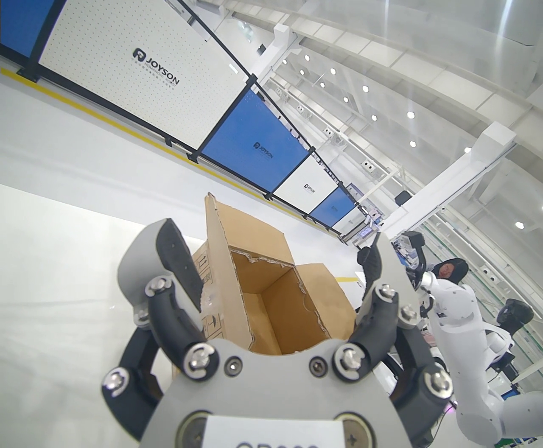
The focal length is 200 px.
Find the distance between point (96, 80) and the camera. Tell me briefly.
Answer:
The estimated depth of point (96, 80) from the camera is 1.5 meters.
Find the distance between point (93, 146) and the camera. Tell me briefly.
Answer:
The estimated depth of point (93, 146) from the camera is 1.4 meters.
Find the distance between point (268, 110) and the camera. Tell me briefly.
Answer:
The estimated depth of point (268, 110) from the camera is 2.4 meters.
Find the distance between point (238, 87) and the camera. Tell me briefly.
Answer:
The estimated depth of point (238, 87) from the camera is 2.1 meters.
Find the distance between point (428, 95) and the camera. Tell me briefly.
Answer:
The estimated depth of point (428, 95) from the camera is 6.4 meters.
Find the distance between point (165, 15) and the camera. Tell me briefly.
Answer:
The estimated depth of point (165, 15) from the camera is 1.4 meters.
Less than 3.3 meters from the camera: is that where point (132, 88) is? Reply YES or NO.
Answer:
YES
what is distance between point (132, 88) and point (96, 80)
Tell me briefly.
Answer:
Straight-line distance, point (132, 88) to point (96, 80): 0.3 meters.
